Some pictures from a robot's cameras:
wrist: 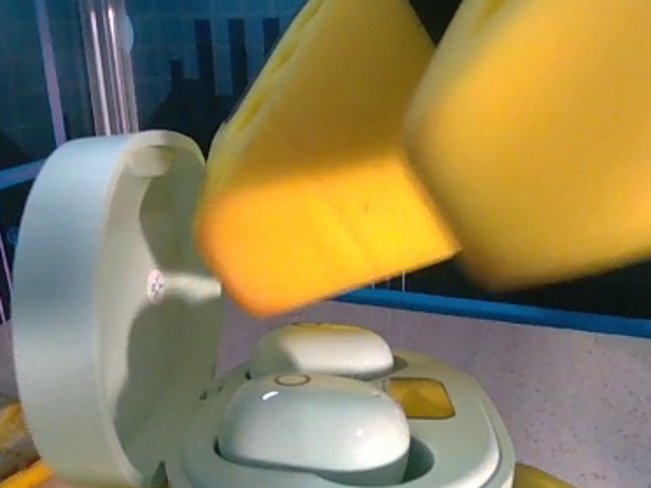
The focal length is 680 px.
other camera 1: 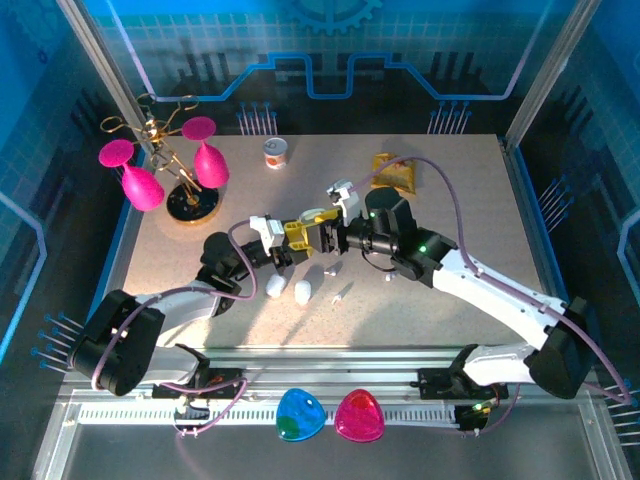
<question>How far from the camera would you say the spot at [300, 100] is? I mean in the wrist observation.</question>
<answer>0.099 m</answer>
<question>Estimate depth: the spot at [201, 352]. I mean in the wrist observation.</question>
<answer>0.095 m</answer>
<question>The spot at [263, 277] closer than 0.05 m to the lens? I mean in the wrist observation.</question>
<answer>No</answer>
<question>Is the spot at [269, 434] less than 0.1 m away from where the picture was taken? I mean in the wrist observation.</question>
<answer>Yes</answer>
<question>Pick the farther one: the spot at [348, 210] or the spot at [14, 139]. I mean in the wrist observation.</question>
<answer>The spot at [14, 139]</answer>
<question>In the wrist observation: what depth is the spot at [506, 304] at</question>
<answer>0.753 m</answer>
